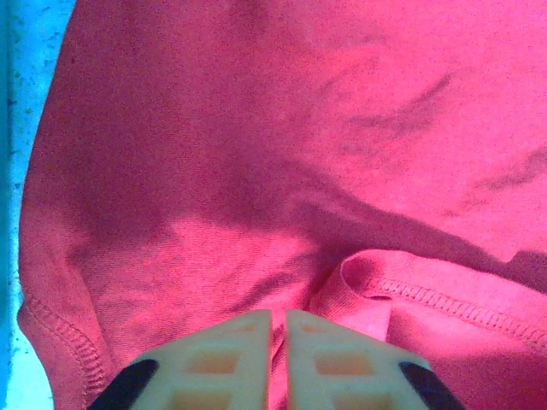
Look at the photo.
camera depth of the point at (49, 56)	118mm
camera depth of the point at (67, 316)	127mm
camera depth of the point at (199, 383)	58mm
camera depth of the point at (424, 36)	123mm
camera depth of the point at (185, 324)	133mm
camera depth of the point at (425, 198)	130mm
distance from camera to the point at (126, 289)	130mm
